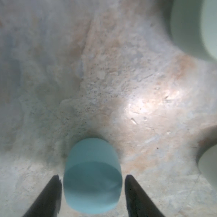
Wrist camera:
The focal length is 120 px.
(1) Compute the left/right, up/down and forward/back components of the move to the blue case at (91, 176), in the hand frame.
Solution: left 0 mm / up 20 mm / back 12 mm
